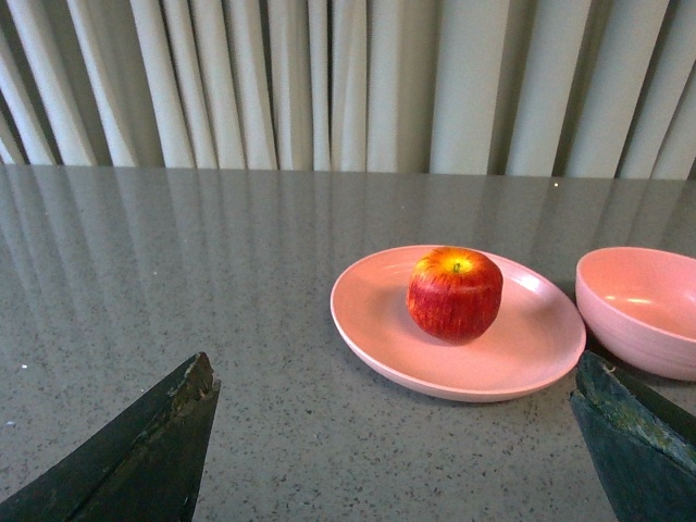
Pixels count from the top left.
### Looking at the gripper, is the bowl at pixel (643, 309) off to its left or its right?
Hmm, right.

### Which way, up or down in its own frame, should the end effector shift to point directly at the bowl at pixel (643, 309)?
To aim directly at the bowl at pixel (643, 309), the end effector must shift, in its own frame, down.

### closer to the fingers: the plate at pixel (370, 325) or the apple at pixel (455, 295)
The apple — that one's closer.

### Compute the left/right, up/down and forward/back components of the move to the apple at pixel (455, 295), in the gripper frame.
Go 6.6 cm right, 9.8 cm down and 17.4 cm forward.

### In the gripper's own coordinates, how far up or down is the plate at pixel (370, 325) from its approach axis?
Shift 14.6 cm down.

